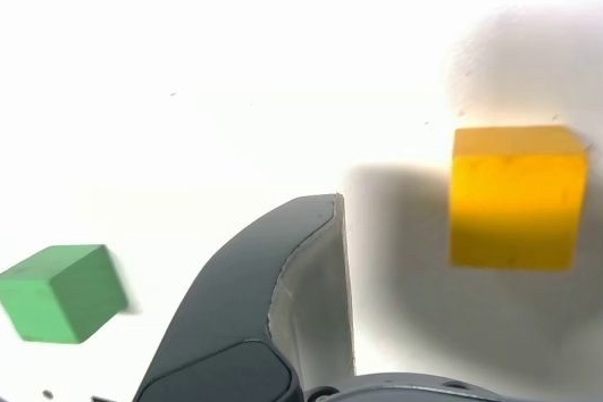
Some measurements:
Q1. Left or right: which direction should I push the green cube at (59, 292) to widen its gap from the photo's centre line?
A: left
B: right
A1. A

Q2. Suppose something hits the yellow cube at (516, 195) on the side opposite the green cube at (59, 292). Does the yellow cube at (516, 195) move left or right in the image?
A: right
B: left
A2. B

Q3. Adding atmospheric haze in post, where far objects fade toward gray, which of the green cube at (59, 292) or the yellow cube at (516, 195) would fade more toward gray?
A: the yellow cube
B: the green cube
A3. B

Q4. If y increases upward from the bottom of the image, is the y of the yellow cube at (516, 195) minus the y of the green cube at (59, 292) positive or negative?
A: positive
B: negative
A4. A

